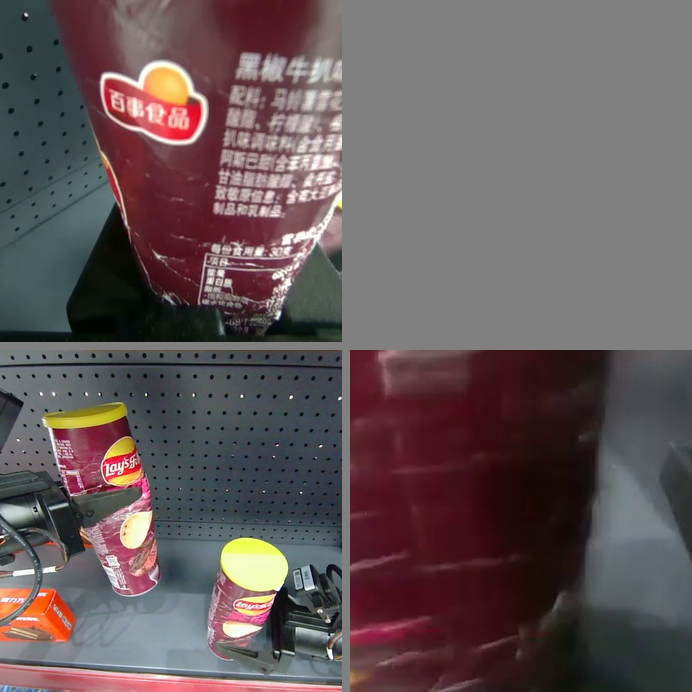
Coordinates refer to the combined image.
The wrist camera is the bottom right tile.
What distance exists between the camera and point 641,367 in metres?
0.280

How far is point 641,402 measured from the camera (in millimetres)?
263

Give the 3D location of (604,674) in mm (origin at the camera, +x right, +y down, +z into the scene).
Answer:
(25, 48, 184)

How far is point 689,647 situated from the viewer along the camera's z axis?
0.191m

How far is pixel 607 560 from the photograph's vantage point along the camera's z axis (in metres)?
0.207

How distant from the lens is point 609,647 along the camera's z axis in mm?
189

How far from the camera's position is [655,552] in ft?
0.687

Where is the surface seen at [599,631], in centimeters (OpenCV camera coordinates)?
(2.4, 3.6, 19.2)

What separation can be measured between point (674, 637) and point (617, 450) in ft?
0.275

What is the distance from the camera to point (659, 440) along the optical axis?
24.7 cm

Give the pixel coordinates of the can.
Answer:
(419, 476)

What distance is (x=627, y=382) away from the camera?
27.3cm
